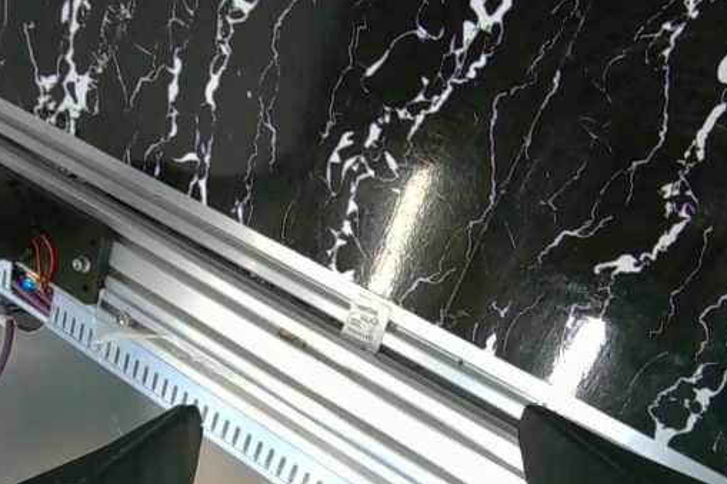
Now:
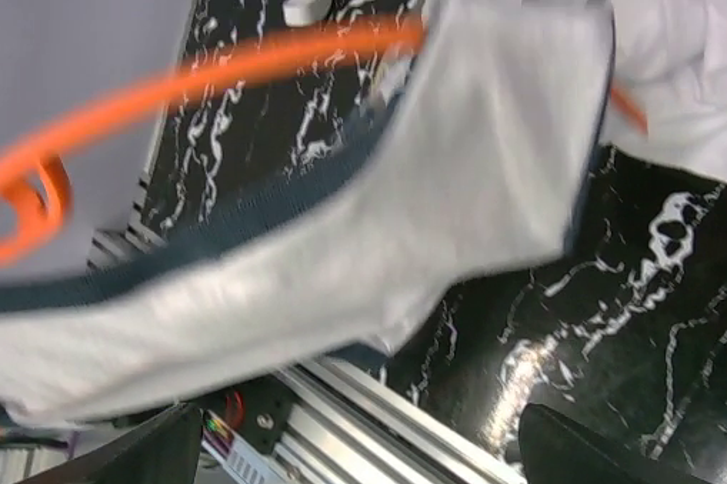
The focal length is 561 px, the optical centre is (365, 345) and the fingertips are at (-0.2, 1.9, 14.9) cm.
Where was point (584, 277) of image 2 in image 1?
[405, 50]
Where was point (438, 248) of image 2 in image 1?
out of view
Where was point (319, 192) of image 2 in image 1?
out of view
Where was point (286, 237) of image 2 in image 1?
out of view
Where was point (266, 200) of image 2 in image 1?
out of view
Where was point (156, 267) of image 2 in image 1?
out of view
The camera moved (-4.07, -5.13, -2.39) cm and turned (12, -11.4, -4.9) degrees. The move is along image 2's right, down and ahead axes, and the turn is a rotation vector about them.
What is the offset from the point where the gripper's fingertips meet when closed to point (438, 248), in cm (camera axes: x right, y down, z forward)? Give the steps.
In image 1: out of view, so can't triangulate
Estimated depth ≈ 20.0 cm
Right of the camera = (x - centre x) * depth / focal length = (438 - 365) * 20.0 / 561 = 2.6 cm
Down from the camera = (y - centre y) * depth / focal length = (248 - 345) * 20.0 / 561 = -3.5 cm
From the fingertips = (right, down, depth) - fingertips = (2.6, -3.5, 20.0) - (-0.2, 1.9, 14.9) = (2.8, -5.4, 5.1) cm
Would the fingertips close on that exact spot? no
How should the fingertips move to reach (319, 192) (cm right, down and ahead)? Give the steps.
In image 1: out of view, so can't triangulate
Estimated depth ≈ 17.2 cm
Right of the camera = (x - centre x) * depth / focal length = (319 - 365) * 17.2 / 561 = -1.4 cm
Down from the camera = (y - centre y) * depth / focal length = (192 - 345) * 17.2 / 561 = -4.7 cm
From the fingertips = (right, down, depth) - fingertips = (-1.4, -4.7, 17.2) - (-0.2, 1.9, 14.9) = (-1.2, -6.6, 2.3) cm
Would the fingertips close on that exact spot? no
